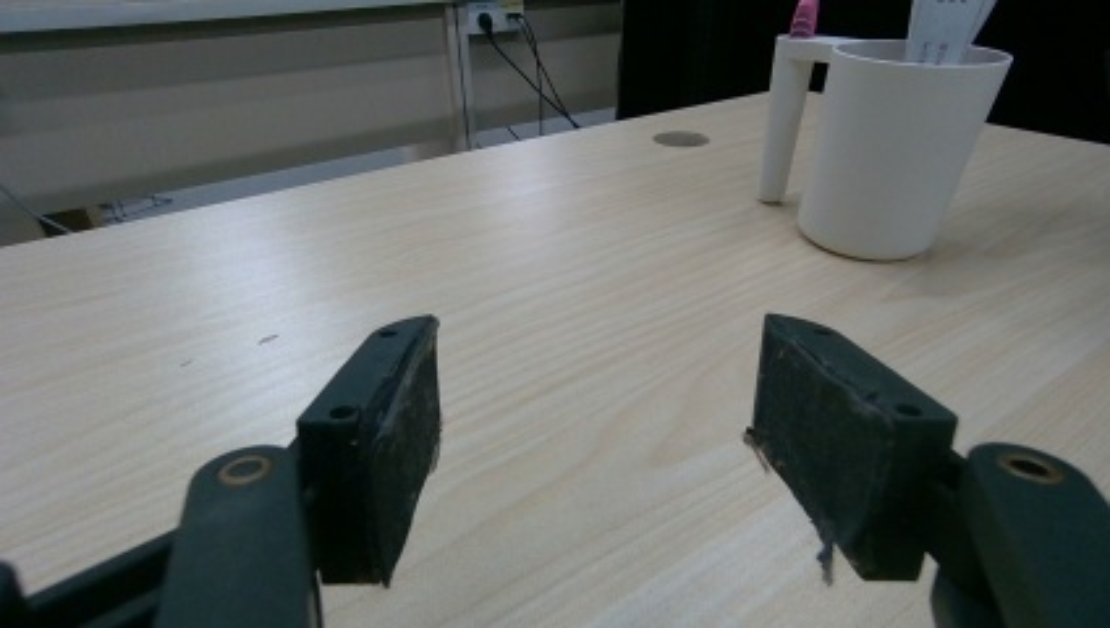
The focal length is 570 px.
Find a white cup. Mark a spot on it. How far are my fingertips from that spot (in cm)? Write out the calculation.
Where the fingertips would meet: pixel (603, 351), depth ≈ 11.4 cm
White cup: pixel (904, 111), depth ≈ 25.2 cm
Forward = object depth - fingertip depth = 25.2 - 11.4 = 13.8 cm
Right of the fingertips ≈ 14.7 cm
Down from the fingertips ≈ -9.8 cm
Total distance = √(forward² + right² + down²) = √(13.8² + 14.7² + (-9.8)²) = 22.4 cm
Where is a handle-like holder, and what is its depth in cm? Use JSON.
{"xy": [799, 53], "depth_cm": 30.8}
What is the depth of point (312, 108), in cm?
138.0
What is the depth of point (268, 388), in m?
0.220
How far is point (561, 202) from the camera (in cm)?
37.4
